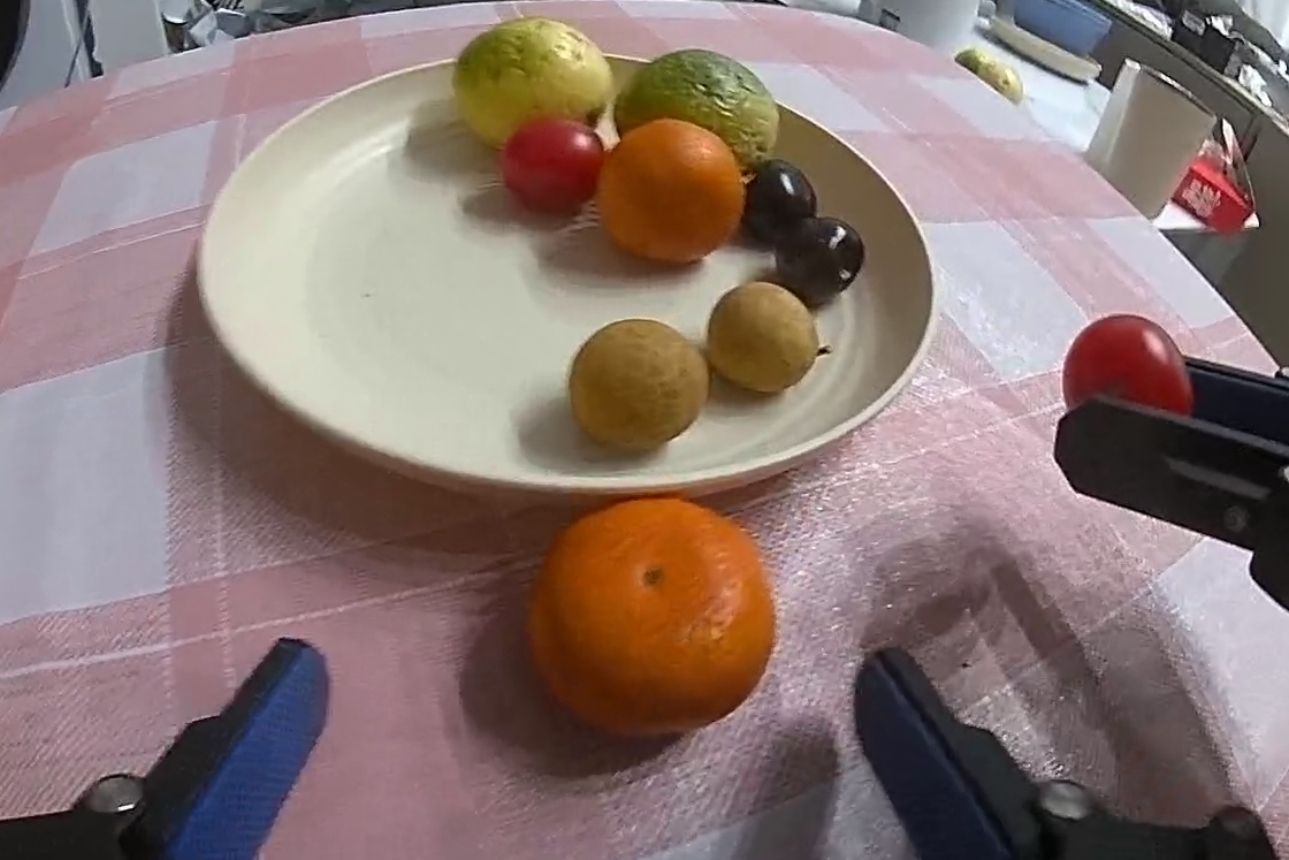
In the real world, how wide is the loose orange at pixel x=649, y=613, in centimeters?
4.0 centimeters
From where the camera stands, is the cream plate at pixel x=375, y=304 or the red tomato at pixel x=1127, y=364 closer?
the red tomato
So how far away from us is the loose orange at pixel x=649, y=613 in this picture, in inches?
4.0 inches
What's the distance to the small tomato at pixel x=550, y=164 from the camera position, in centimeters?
19.1 centimeters
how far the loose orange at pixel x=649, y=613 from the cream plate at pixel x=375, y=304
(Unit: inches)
4.6 inches
